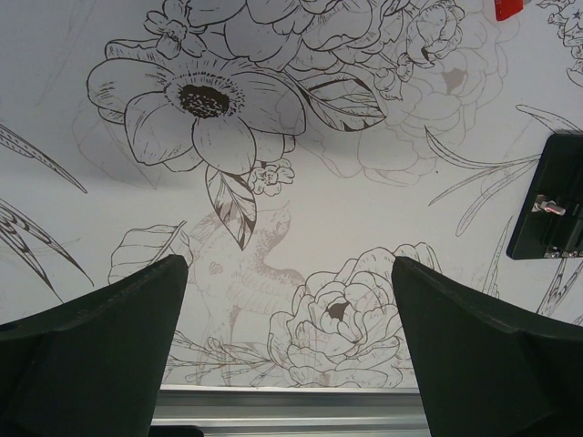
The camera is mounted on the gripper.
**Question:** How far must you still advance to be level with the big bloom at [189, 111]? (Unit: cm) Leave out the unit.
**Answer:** 6.6

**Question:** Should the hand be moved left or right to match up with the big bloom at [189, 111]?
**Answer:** left

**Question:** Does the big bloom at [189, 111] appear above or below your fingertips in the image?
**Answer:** above

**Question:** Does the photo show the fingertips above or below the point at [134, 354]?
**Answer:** above

